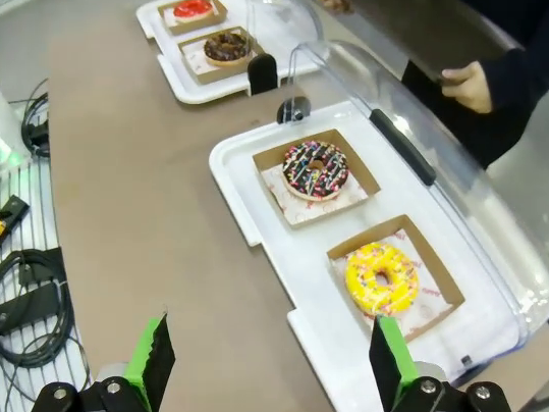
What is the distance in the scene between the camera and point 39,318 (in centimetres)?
54.7

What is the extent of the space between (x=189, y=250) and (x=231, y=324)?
0.386ft

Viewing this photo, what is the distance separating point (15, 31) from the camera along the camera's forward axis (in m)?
2.468

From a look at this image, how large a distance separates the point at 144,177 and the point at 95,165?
0.100 meters

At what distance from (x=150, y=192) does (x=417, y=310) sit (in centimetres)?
41.1

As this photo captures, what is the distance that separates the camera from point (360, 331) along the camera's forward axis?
418mm

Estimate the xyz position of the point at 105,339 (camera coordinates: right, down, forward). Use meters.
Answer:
(-0.214, 0.167, 0.413)

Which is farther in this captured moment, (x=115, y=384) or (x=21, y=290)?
(x=21, y=290)

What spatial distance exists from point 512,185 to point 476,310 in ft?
5.554

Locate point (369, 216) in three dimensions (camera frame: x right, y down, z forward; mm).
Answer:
(132, 14, 504)

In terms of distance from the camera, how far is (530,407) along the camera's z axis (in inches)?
41.59

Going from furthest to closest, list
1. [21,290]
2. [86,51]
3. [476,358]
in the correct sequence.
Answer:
1. [86,51]
2. [21,290]
3. [476,358]

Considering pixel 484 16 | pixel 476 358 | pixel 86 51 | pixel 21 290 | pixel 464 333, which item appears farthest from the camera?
pixel 86 51

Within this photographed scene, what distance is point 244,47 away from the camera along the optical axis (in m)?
0.685

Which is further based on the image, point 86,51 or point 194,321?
point 86,51

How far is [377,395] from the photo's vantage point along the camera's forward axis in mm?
378

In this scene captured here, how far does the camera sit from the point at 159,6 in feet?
2.647

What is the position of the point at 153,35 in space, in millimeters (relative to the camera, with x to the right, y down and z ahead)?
(-267, -384, 736)

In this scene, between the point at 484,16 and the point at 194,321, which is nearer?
the point at 194,321

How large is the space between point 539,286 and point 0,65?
3.250 metres

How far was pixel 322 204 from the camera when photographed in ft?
1.661

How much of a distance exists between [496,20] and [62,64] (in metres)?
0.913

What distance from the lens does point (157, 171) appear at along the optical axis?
55.5cm
